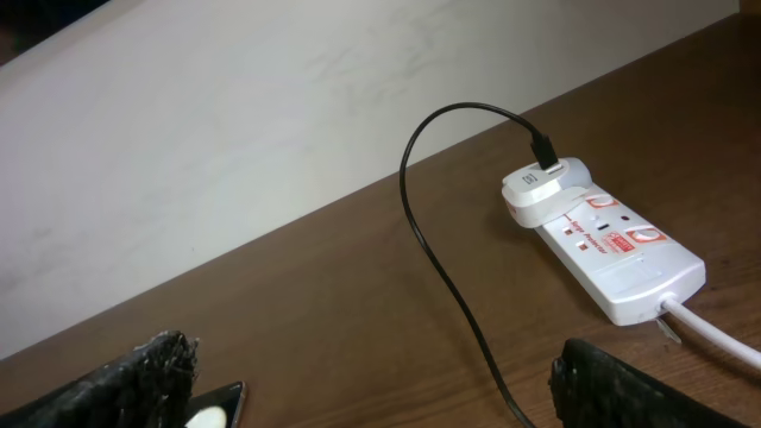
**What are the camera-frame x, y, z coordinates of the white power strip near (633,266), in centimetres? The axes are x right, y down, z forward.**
(17.3, 3.6, 25.9)

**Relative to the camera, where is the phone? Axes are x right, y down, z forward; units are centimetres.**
(-14.9, 18.1, 35.5)

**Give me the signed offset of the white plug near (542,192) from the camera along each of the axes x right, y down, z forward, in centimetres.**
(13.8, -1.8, 32.1)

